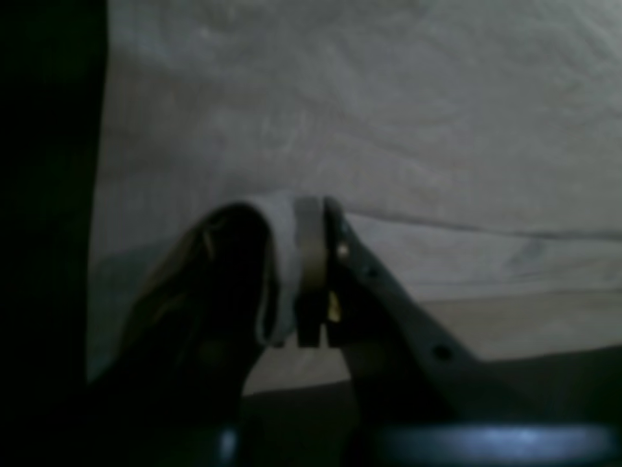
Seen from the camera, of the spot at (489,107) and the spot at (74,198) the further one is the spot at (489,107).
As the crow flies, the spot at (74,198) to the spot at (489,107) is 9 inches.
In the real scene, the spot at (531,175) and the spot at (414,167) are separated by 4 inches, point to point.
